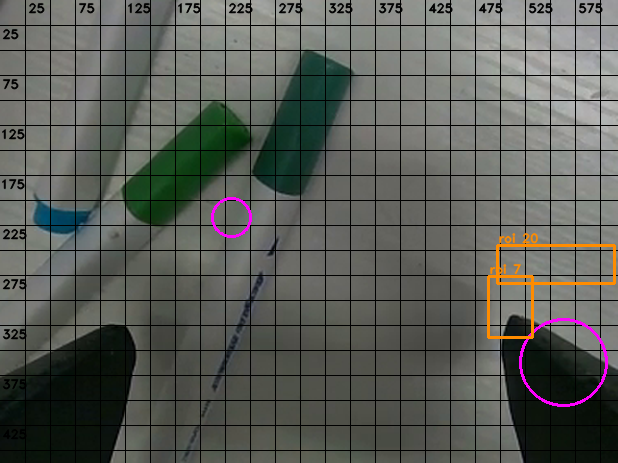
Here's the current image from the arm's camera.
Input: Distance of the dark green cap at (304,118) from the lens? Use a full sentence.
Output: The dark green cap at (304,118) is at a depth of 0.142 m.
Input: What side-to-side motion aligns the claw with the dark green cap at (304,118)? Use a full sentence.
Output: To line the gripper up with the dark green cap at (304,118), it needs to move 0.002 m left.
